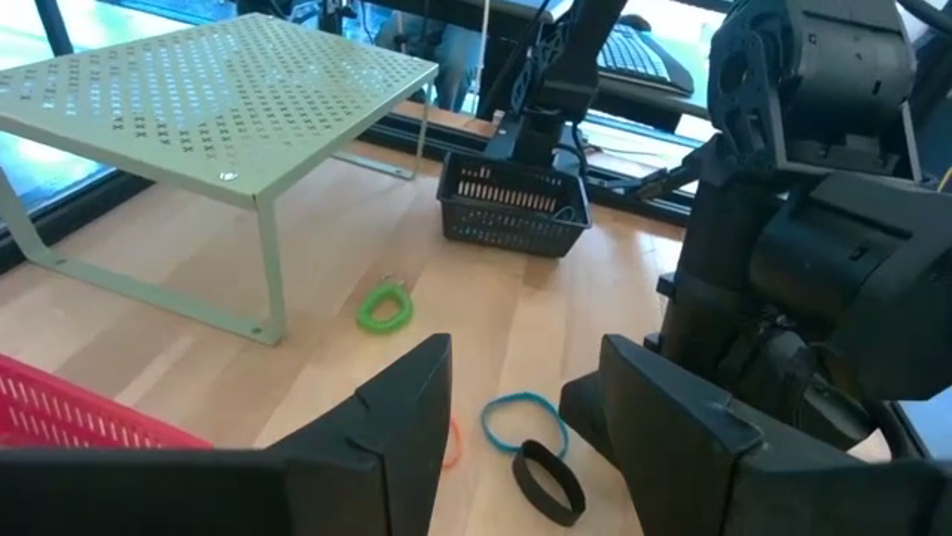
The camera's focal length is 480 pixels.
Question: how much to move the arm left or right and up or down so it lines up with the red basket @ 54,416
(in cm) Just the number. Positive means left and up.
Answer: [23.0, -9.7]

Question: how far do I still have to push forward to be even with the dark basket @ 516,216
(in cm) Just the number.
Answer: 36.0

Question: Check whether the end effector's approach axis comes within 3 centimetres of the dark basket @ 516,216. (yes/no)
Answer: No.

Question: Project the fingertip-to-red basket @ 54,416 vector onto the approach axis: how long is it? (in cm) Just the number.
Answer: 10.8

